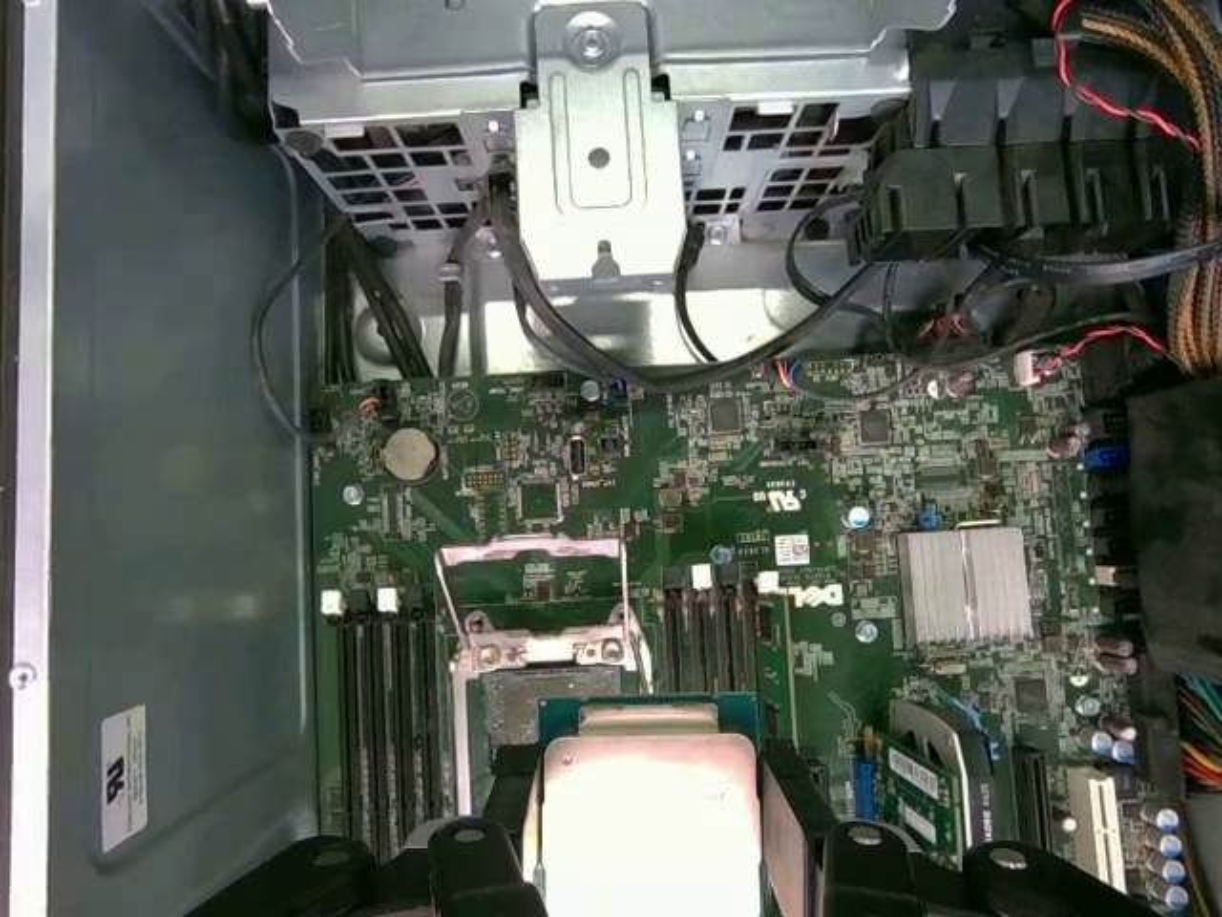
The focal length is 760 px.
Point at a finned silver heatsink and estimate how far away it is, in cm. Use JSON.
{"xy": [965, 574], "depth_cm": 28.2}
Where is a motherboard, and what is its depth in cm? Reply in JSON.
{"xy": [871, 568], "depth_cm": 29.0}
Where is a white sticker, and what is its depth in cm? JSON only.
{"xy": [125, 778], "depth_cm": 17.8}
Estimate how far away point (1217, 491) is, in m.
0.23
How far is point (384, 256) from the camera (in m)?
0.32
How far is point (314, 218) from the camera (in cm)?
30.6
